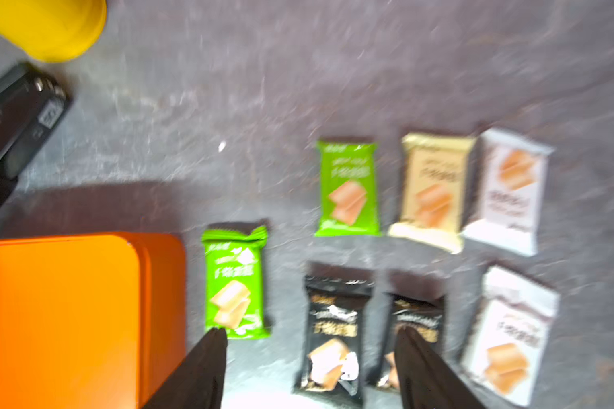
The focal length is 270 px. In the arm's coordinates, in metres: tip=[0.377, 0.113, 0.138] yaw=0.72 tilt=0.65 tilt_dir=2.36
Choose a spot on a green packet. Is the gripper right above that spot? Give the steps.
Green packet: at (236, 282)
Where the gripper would land: (316, 291)
Error right in the picture ≈ -0.062 m
Error up in the picture ≈ 0.005 m
Picture right, in the arm's axes = (cos(yaw), sin(yaw)) = (cos(0.72), sin(0.72)) = (0.752, 0.659)
Picture up, in the arm's axes = (-sin(yaw), cos(yaw)) = (-0.659, 0.752)
Move = error right * picture right + error up * picture up = -0.062 * (0.752, 0.659) + 0.005 * (-0.659, 0.752) = (-0.050, -0.037) m
New position = tip + move = (0.377, 0.113) + (-0.050, -0.037) = (0.327, 0.076) m
Length of the move = sqrt((-0.050)^2 + (-0.037)^2) = 0.062 m
Lined up (within 0.02 m)? 0.062 >= 0.02, so no
